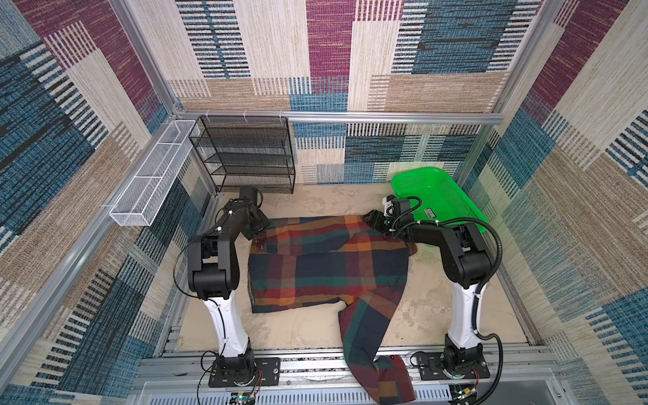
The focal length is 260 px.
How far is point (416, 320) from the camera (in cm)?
84.2
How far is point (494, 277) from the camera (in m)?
0.945
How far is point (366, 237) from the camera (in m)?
1.032
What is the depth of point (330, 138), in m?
1.080
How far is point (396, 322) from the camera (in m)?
0.842
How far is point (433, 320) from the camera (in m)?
0.842
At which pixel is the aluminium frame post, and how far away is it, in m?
(495, 113), 0.963 m
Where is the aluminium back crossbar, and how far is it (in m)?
(495, 117), 0.963 m
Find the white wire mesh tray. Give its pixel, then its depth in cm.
(144, 197), 73.1 cm
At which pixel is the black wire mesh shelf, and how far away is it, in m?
(240, 154), 1.128 m
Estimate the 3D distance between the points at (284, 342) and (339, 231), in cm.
42.6
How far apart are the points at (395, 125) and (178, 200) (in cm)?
90.4
